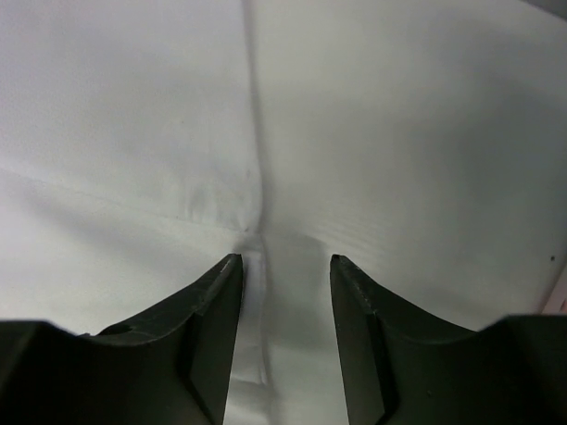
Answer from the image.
Quick one: depth of the spot at pixel x=516, y=116?
=> ~17.4cm.
Using depth, how far is the white cloth at x=131, y=131 from the spot at pixel x=232, y=70?
=> ~4.9cm.
What is the distance between the camera and the white cloth at x=131, y=131?
=> ~15.1cm.
Would you say the spot at pixel x=232, y=70 or the spot at pixel x=176, y=332 is farther from the camera?
=> The spot at pixel x=232, y=70.
Can you see whether the spot at pixel x=478, y=407 or the spot at pixel x=195, y=16 is farther from the camera?
=> The spot at pixel x=195, y=16.
Could you check if the spot at pixel x=293, y=6 is closer to the camera than 7cm? Reply YES or NO.
=> NO.
